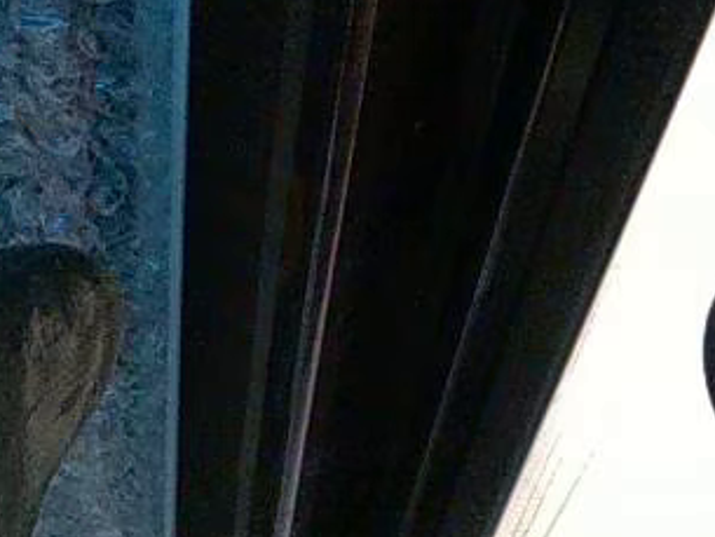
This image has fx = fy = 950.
So which is further, point (116, 83) or point (458, 282)?
[A] point (116, 83)
[B] point (458, 282)

B

Say the depth of point (523, 97).
[A] 0.142m
[B] 0.073m

A

Tell me: point (97, 245) or point (350, 43), which is nearer the camera?
[A] point (350, 43)
[B] point (97, 245)

A

